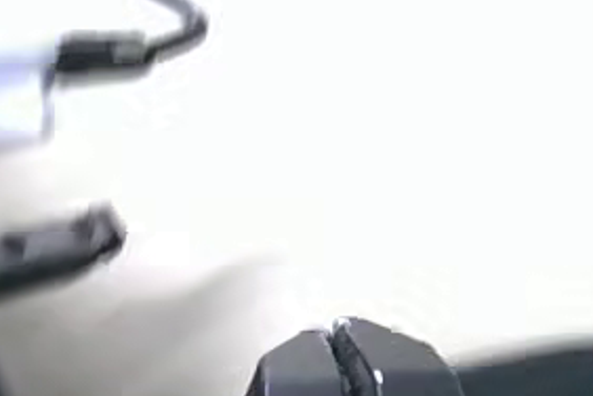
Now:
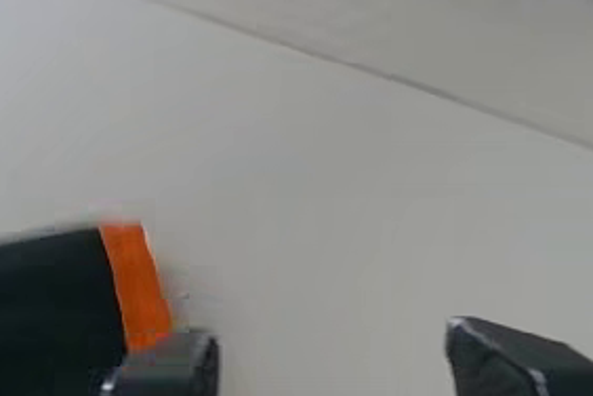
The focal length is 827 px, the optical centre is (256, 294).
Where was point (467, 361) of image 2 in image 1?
on the gripper
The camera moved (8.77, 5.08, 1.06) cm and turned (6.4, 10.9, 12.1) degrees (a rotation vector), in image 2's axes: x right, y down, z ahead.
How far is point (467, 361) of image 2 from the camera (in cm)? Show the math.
Match in image 1: it moves with the camera, so can't triangulate
Estimated depth ~ 9.4 cm
